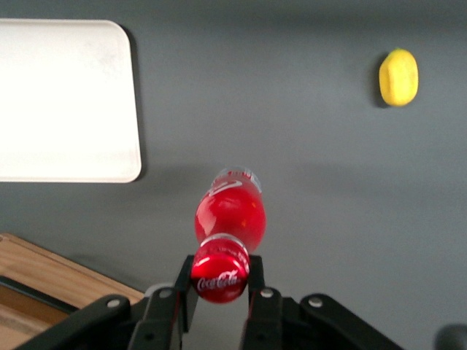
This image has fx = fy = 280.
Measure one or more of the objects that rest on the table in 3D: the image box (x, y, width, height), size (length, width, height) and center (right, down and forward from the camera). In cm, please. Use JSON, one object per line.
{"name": "yellow lemon", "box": [379, 48, 39, 58], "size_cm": [8.2, 4.7, 4.6], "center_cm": [25.4, -15.3, 43.9]}

